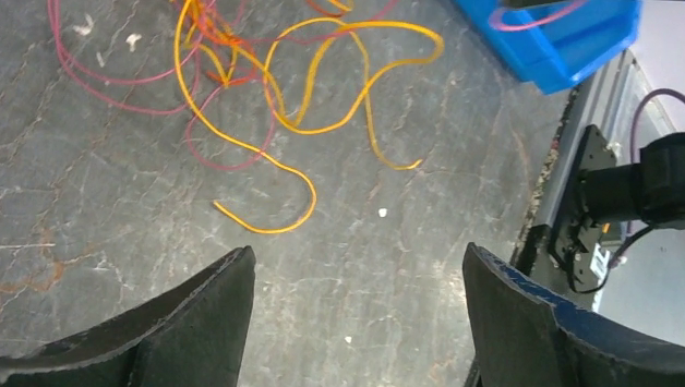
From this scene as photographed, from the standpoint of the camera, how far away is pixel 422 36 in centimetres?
42.6

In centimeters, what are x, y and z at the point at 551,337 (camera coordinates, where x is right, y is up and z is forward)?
(3.6, -2.5, 8.0)

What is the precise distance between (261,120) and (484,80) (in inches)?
10.19

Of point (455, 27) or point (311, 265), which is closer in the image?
point (311, 265)

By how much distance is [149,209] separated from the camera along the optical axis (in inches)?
10.54

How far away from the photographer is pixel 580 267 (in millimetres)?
504

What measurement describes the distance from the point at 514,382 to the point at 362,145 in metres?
0.278

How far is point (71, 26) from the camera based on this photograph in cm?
25.9

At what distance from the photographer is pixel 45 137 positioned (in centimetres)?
24.4

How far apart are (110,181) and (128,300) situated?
64mm

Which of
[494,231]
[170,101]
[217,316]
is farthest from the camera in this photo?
[494,231]

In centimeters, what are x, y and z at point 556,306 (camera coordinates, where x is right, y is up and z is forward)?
(4.3, -2.3, 9.3)

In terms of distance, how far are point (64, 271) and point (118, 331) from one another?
0.606 feet

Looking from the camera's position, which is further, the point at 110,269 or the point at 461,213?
the point at 461,213

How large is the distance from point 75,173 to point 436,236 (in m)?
0.267

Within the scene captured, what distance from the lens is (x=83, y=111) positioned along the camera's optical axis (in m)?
0.256

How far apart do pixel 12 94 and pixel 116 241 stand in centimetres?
8.8

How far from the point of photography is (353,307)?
1.104 feet

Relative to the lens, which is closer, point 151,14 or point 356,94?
point 151,14

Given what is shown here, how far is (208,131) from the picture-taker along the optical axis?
29.5 centimetres

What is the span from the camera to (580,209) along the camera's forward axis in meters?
0.522

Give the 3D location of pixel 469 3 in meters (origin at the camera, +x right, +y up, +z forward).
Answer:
(0.121, 0.181, 0.442)

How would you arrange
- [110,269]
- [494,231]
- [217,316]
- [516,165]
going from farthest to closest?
[516,165] > [494,231] > [110,269] > [217,316]
